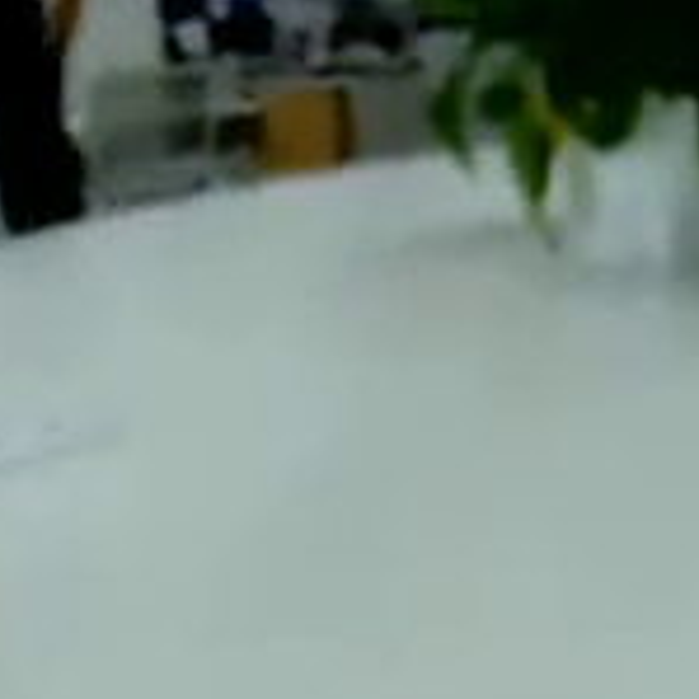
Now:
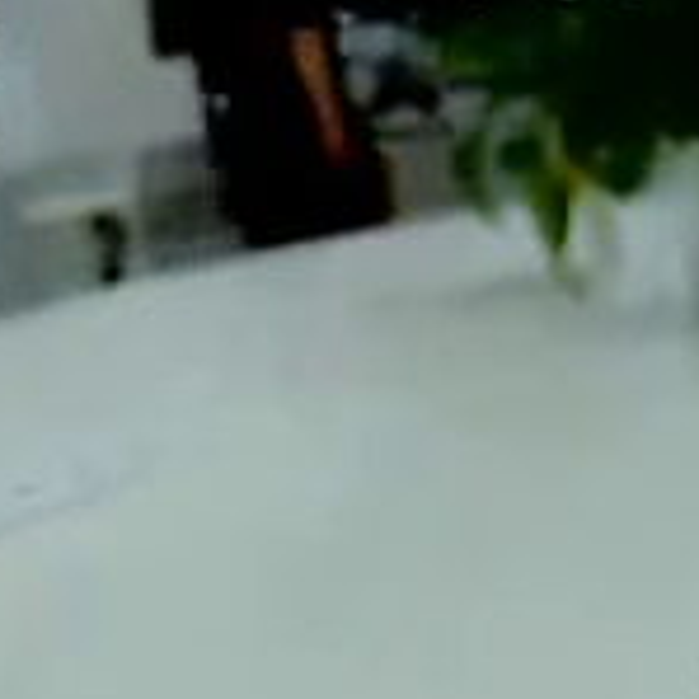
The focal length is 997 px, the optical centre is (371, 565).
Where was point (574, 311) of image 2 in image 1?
[550, 264]
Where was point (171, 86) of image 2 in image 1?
[132, 16]
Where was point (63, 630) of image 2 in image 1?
[36, 597]
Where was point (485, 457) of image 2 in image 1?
[468, 418]
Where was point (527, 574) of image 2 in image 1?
[518, 548]
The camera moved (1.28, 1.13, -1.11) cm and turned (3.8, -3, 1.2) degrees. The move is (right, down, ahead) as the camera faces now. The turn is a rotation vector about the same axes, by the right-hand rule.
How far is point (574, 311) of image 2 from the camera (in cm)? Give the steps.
Match in image 1: (550, 264)
Lens distortion: too large to triangulate
Estimated depth ≈ 68.6 cm
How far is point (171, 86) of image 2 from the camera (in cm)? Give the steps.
Match in image 1: (132, 16)
Lens distortion: too large to triangulate
Estimated depth ≈ 439.2 cm
